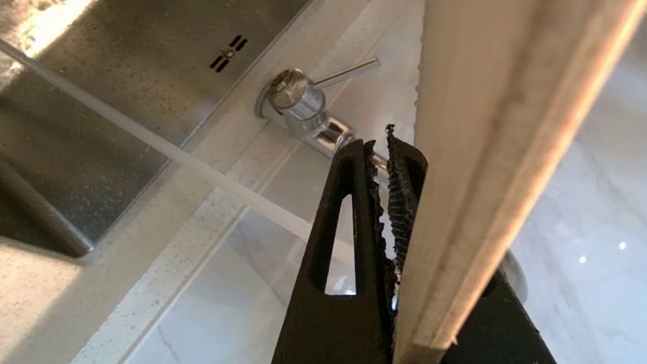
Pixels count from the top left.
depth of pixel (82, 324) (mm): 463
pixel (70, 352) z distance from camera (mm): 473
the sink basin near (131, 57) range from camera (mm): 493
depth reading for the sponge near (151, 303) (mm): no sponge in view
